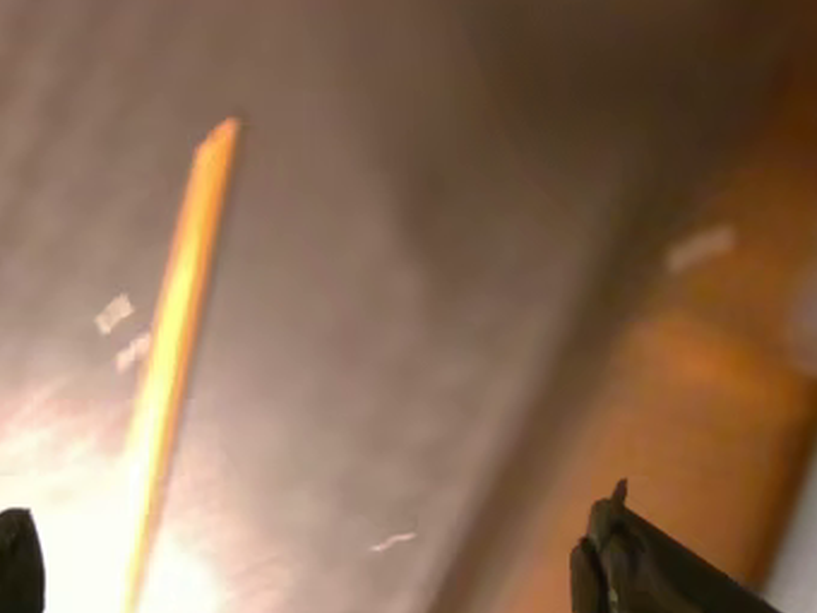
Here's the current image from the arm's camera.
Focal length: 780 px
The approach depth from the fingertips to the yellow-orange stick at x=162, y=390 is about 0.109 meters.
For the fingers to line up with the yellow-orange stick at x=162, y=390, the hand should shift 0.037 meters to the left.
